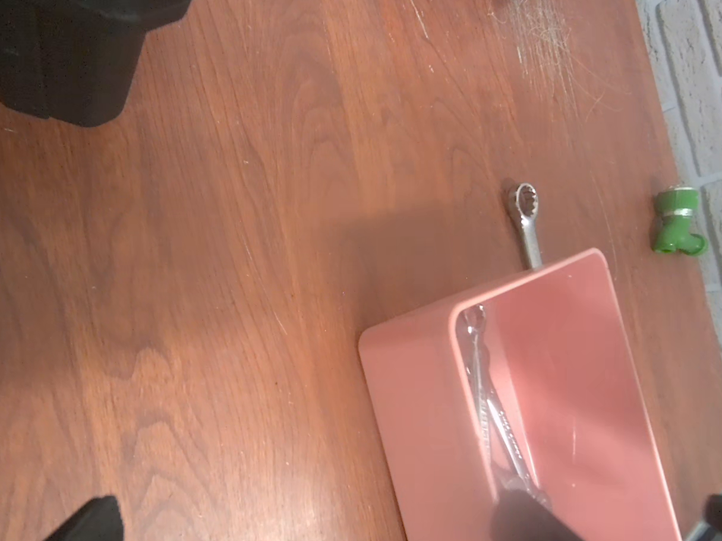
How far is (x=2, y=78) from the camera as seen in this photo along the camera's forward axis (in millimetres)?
133

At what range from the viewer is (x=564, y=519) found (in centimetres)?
32.4

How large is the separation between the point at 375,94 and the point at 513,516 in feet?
0.879

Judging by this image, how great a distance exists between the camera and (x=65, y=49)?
121 mm

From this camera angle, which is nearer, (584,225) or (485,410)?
(485,410)

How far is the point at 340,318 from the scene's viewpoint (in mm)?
247

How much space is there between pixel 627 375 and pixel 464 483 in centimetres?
14.6

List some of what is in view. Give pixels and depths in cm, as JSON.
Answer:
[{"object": "box", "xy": [416, 439], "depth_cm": 22.3}]

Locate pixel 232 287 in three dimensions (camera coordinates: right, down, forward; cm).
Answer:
(-7.0, 0.9, 20.8)

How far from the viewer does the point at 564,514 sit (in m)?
0.325

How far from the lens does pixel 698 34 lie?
638 mm

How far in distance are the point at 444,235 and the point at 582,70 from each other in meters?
0.335

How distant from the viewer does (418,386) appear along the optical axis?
0.213m

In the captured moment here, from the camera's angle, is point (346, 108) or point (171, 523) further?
point (346, 108)

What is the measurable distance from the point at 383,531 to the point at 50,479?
0.182 meters

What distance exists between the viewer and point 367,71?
0.294 meters

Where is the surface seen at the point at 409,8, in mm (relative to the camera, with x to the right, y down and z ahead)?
(37, -199, 333)

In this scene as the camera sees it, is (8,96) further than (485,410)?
No
